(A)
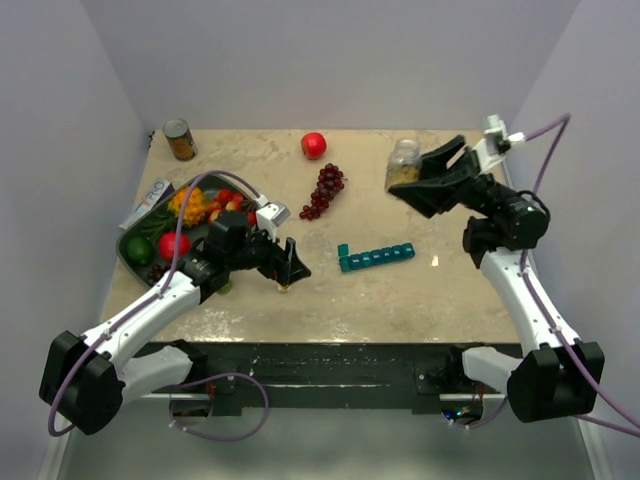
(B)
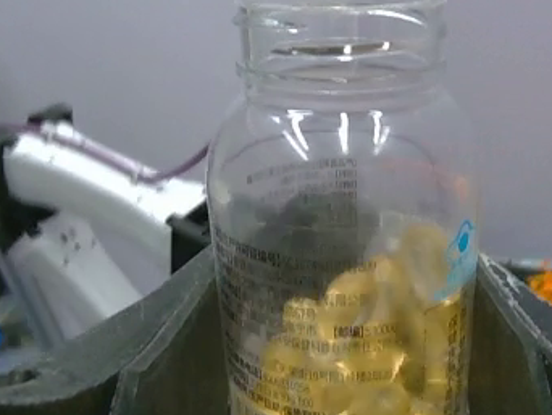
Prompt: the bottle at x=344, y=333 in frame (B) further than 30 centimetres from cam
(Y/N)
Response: N.

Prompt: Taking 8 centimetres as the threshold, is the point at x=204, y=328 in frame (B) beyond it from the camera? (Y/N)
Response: Y.

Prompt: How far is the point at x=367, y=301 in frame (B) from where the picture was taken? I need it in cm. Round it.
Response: 10 centimetres.

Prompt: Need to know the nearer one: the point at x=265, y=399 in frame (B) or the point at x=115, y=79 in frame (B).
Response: The point at x=265, y=399 in frame (B).

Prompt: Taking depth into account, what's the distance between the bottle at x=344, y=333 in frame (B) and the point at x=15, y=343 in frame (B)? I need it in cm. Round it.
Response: 127 centimetres.

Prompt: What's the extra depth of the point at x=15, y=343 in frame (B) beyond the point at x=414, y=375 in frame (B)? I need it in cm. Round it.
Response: 114 centimetres.

